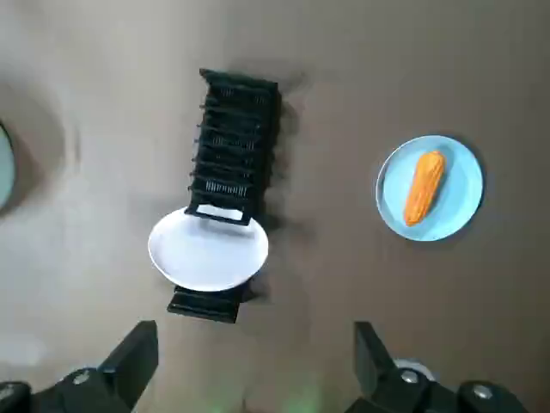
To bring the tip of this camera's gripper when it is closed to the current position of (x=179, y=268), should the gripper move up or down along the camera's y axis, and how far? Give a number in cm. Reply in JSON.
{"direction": "down", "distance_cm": 3.5}

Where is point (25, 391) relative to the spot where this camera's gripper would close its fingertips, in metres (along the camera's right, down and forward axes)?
(-0.063, -0.002, -0.061)

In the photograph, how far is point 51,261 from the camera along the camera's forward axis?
0.638 metres

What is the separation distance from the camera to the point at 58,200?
0.616 m

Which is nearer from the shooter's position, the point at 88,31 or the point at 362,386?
the point at 362,386

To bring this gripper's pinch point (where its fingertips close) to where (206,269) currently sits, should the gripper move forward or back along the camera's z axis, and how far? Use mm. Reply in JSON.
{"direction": "forward", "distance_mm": 345}

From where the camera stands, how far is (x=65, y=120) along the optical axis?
0.589 m

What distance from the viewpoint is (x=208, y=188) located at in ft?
1.849

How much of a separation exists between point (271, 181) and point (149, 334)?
481 millimetres

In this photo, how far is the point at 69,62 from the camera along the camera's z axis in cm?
57.1

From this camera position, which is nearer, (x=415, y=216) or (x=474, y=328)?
(x=415, y=216)

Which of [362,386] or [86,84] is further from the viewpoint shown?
[86,84]

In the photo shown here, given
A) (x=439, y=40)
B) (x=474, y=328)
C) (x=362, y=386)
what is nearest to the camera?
(x=362, y=386)

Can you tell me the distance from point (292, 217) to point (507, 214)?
0.392 m

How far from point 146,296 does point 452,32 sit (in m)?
0.724

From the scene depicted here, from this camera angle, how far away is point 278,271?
0.631 metres

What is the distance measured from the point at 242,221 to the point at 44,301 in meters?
0.448

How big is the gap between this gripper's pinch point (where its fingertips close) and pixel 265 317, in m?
0.518

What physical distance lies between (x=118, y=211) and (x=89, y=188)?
0.065 m

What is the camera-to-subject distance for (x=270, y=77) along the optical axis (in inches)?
22.35

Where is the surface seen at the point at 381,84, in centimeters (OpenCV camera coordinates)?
(17.9, -21.0, 56.6)

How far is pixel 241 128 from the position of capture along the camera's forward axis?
551 mm

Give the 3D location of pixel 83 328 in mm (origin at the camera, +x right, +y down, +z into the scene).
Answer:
(-386, 241, 662)

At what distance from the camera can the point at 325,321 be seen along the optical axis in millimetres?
648

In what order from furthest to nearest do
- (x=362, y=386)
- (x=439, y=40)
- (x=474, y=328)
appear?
(x=474, y=328)
(x=439, y=40)
(x=362, y=386)

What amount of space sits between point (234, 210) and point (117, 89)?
29.5 centimetres

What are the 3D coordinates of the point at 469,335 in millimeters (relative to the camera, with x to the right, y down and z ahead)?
(380, 251, 648)
